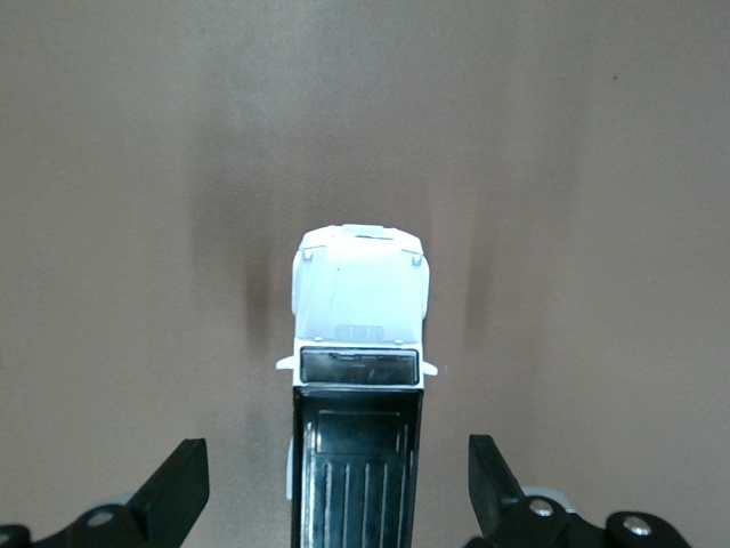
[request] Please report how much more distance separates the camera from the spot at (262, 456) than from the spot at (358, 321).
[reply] ~38 mm
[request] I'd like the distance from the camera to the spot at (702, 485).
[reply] ~214 mm
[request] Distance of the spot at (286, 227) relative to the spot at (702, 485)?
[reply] ~233 mm
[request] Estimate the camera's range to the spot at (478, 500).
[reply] ~134 mm
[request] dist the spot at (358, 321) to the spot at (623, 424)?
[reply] ~142 mm
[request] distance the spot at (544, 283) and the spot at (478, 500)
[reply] ~99 mm
